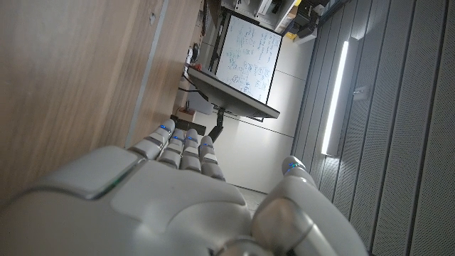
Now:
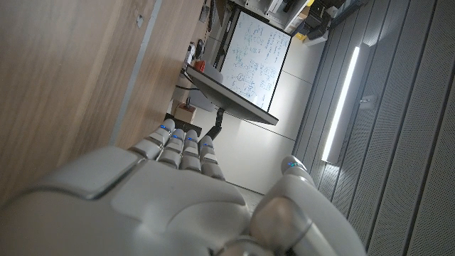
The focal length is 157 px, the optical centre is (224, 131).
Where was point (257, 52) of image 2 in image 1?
[250, 53]
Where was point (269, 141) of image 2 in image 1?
[268, 140]
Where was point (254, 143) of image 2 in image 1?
[253, 143]
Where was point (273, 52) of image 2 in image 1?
[265, 53]
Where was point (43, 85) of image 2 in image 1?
[81, 73]
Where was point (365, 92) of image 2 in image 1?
[358, 84]
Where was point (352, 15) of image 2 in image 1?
[339, 11]
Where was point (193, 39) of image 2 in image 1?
[191, 41]
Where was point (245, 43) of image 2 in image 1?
[238, 46]
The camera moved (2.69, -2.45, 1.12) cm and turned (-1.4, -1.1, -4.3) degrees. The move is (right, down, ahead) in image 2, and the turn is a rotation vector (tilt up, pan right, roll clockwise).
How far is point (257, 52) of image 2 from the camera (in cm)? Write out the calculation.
Same point in image 1: (250, 53)
Lens distortion: small, but non-square pixels can throw off triangulation
Depth by eye ~ 209.4 cm
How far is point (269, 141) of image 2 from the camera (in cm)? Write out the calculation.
Same point in image 1: (268, 140)
Lens distortion: small
With the camera's turn undone = (268, 140) rotated by (1.4, 1.1, 4.3) degrees = (271, 140)
Parallax in x = 271 - 269 = 2 px, too small to triangulate
Depth by eye ~ 241.5 cm
